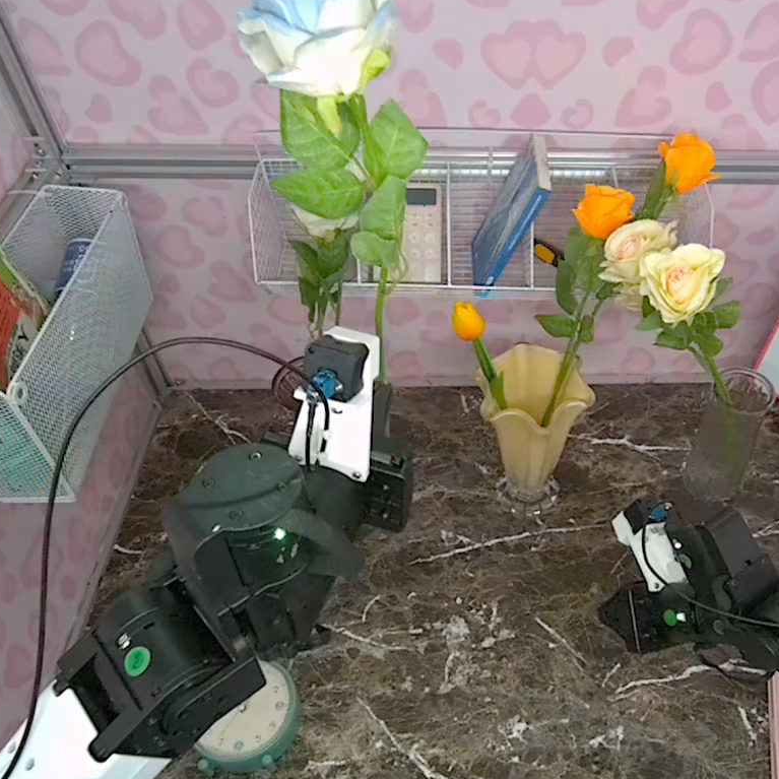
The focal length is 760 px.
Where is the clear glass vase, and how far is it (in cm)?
(740, 395), 100.2 cm
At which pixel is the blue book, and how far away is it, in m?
(507, 225), 0.912 m
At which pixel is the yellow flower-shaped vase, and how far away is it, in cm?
(528, 444), 94.0 cm
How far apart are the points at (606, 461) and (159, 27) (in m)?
0.790
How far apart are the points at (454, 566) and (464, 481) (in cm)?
14.0
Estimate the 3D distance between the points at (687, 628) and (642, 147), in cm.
61.5
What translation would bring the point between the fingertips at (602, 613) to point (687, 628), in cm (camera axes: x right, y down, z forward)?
5.7, -1.6, -13.1
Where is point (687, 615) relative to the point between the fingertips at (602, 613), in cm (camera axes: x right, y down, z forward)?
5.7, -2.8, -13.3
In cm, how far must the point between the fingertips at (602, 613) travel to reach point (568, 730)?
15.4
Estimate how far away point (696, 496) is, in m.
1.085
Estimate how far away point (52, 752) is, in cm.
38.9
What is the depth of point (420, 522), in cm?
106.6
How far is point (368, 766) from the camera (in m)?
0.857
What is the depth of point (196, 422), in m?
1.198
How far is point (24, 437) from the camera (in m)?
0.743
